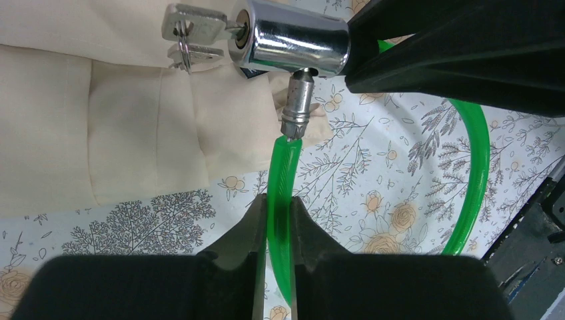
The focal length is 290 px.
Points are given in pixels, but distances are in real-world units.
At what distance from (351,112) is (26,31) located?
0.714ft

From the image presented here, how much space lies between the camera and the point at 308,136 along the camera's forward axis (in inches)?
8.40

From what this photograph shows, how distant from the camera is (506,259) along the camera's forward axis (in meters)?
0.32

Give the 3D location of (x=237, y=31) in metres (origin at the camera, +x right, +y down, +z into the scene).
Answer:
(-0.015, -0.042, 0.091)

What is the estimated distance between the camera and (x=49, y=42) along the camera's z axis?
0.14 m

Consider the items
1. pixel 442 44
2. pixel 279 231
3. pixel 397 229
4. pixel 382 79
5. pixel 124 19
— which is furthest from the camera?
pixel 397 229

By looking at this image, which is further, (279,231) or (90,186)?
(90,186)

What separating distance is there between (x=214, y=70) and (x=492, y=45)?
0.507 feet

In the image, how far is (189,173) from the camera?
185mm

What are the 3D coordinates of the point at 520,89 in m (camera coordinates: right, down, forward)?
(0.082, -0.026, 0.099)

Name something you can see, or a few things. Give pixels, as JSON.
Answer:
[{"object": "green cable", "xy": [283, 167]}]

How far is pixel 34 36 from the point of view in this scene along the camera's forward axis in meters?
0.14

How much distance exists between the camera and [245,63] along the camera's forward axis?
0.10 metres

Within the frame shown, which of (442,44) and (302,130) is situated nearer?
(442,44)

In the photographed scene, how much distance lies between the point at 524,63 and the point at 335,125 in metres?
0.17

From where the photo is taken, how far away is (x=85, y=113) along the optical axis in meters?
0.15

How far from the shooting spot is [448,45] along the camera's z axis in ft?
0.26

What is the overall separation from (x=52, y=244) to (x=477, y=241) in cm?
39.8
